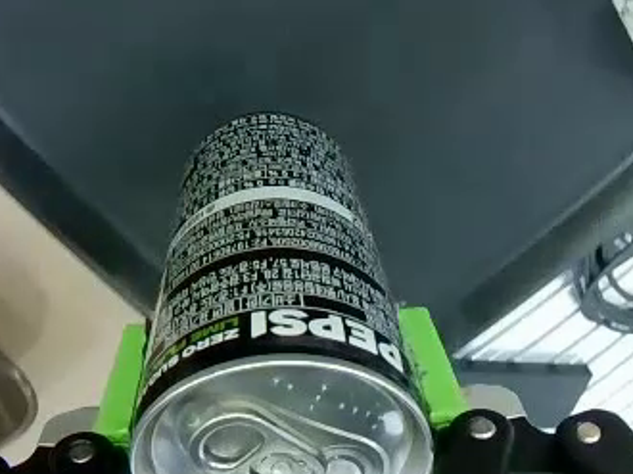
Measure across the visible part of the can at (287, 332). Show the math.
Real size ≈ 4.5 cm
Edge pixels: (150, 332), (398, 332)
Apparent size = 398 − 150 = 248 px
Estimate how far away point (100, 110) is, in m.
0.237
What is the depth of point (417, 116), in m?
0.250
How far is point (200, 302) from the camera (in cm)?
12.1
